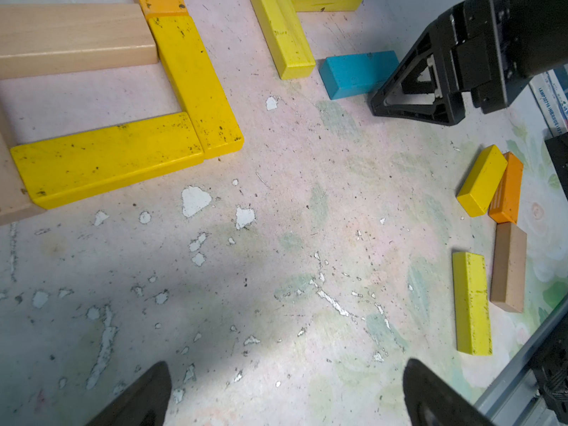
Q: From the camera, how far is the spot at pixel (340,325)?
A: Around 7.1 inches
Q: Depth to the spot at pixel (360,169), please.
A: Around 8.7 inches
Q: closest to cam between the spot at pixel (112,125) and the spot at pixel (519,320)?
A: The spot at pixel (112,125)
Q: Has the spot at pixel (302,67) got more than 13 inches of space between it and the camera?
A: Nope
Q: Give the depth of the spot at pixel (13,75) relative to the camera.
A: Around 5.5 inches
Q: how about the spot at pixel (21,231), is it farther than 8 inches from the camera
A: Nope
